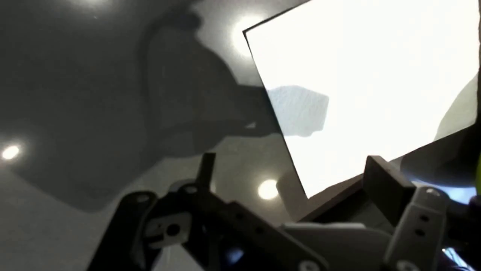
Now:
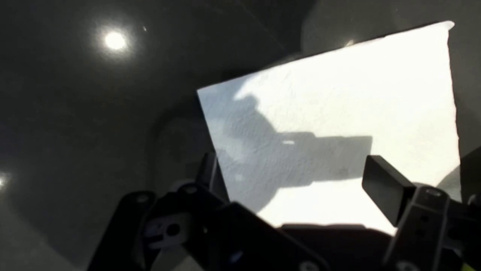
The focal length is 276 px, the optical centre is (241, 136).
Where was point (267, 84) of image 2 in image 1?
[313, 18]
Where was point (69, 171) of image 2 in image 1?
[150, 125]
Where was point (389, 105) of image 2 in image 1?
[425, 19]
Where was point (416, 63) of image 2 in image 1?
out of view
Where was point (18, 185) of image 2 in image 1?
[110, 143]
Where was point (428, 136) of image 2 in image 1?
[459, 43]
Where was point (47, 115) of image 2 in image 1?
[122, 79]
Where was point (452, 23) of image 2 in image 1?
out of view
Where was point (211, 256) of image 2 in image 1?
on the gripper
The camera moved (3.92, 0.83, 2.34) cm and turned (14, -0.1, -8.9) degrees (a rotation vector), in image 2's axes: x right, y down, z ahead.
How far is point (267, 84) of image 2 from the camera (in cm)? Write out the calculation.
In image 1: (313, 18)
Lens distortion: small
Corrected for the turn = (313, 18) rotated by (-14, 0.1, 8.9) degrees = (320, 103)
Parallax in x = 320 − 267 = 53 px
Pixels from centre = 320 − 241 = 79 px
Depth = (focal length × move right − pixels from centre × move ahead) / parallax = (276 × 3.92 − 79 × 2.34) / 53 = (1081.92 − 184.86) / 53 = 897.06 / 53 = 16.9 cm
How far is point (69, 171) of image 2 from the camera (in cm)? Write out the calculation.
In image 1: (150, 125)
Lens distortion: small
Corrected for the turn = (150, 125) rotated by (-14, 0.1, 8.9) degrees = (147, 179)
Parallax in x = 147 − 69 = 78 px
Pixels from centre = 147 − 241 = -94 px
Depth = (focal length × move right − pixels from centre × move ahead) / parallax = (276 × 3.92 − (-94) × 2.34) / 78 = (1081.92 − (-219.96)) / 78 = 1301.88 / 78 = 16.7 cm
